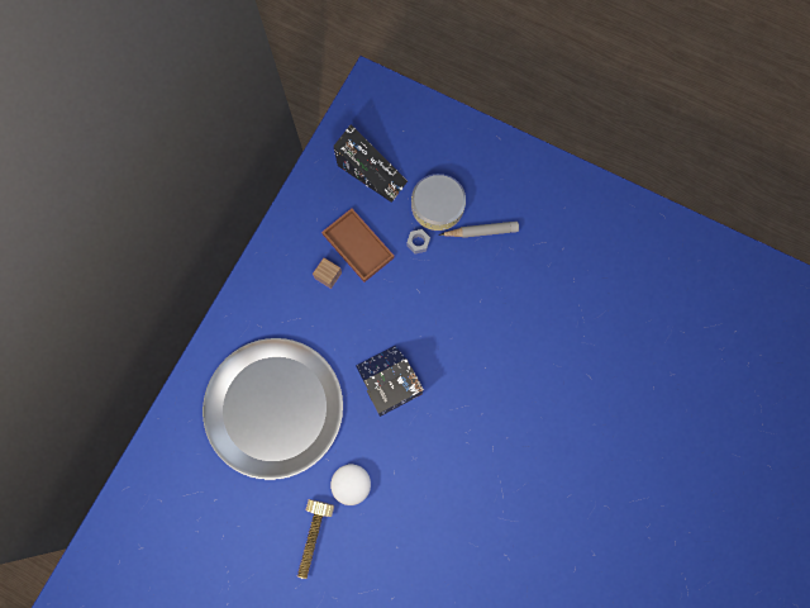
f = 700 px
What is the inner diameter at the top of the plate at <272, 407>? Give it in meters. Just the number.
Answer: 0.204
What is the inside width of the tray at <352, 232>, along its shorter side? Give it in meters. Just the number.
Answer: 0.055
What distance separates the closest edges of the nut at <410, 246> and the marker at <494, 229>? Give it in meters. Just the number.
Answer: 0.015
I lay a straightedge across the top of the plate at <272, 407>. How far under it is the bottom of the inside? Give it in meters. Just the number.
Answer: 0.015
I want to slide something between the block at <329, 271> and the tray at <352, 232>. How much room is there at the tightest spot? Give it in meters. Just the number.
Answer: 0.016
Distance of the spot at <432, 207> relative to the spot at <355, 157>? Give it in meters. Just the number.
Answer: 0.142
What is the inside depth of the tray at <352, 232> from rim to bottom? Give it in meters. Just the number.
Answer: 0.011
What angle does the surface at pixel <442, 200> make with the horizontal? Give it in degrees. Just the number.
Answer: 0
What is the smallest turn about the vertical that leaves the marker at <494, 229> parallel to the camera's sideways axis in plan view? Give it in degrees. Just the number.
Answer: 6
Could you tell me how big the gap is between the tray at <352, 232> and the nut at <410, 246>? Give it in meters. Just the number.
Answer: 0.029
